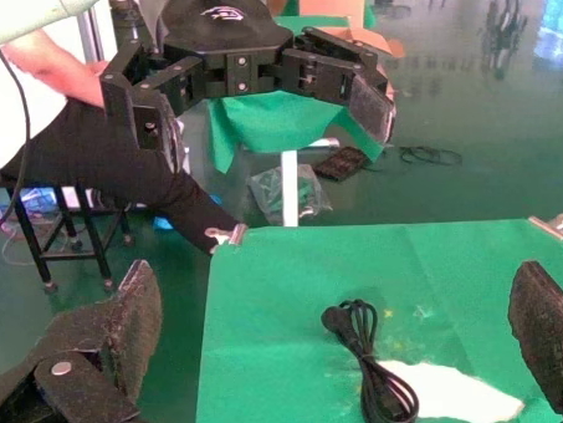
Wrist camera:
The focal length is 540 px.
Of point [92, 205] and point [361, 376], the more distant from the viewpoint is point [92, 205].
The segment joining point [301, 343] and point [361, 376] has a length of 0.1 m.
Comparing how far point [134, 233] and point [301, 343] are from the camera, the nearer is point [301, 343].
